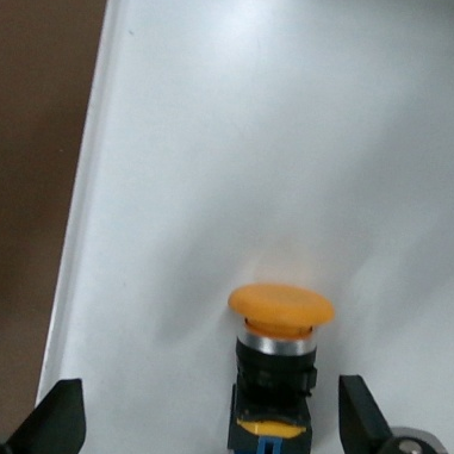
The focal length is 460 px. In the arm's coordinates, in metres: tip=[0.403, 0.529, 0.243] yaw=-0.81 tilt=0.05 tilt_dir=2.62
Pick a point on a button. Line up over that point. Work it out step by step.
Button: at (278, 373)
Where the gripper would land: (225, 323)
Gap right in the image ≈ 0.025 m
Gap up in the image ≈ -0.007 m
Image right, in the arm's axes = (cos(yaw), sin(yaw)) = (cos(-0.81), sin(-0.81)) = (0.689, -0.724)
Image up, in the arm's axes = (-sin(yaw), cos(yaw)) = (0.724, 0.689)
Move = gap right * image right + gap up * image up = 0.025 * (0.689, -0.724) + (-0.007) * (0.724, 0.689) = (0.012, -0.023) m
New position = tip + move = (0.403, 0.529) + (0.012, -0.023) = (0.415, 0.506) m
Distance to move = sqrt(0.012^2 + (-0.023)^2) = 0.026 m
Lined up to begin with (within 0.02 m)? 0.026 >= 0.02, so no
